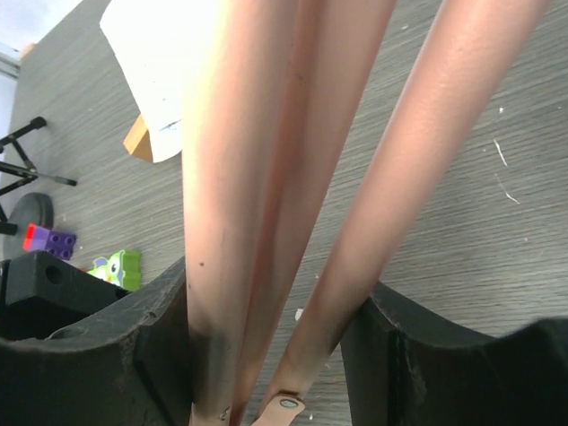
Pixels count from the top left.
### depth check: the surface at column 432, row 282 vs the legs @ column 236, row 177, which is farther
the surface at column 432, row 282

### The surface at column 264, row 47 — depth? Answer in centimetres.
5.5 cm

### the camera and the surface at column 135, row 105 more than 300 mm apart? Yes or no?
yes

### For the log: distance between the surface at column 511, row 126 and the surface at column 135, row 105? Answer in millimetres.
382 mm

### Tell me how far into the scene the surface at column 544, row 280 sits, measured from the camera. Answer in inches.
7.3 in

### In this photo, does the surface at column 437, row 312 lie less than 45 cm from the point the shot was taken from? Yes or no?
yes

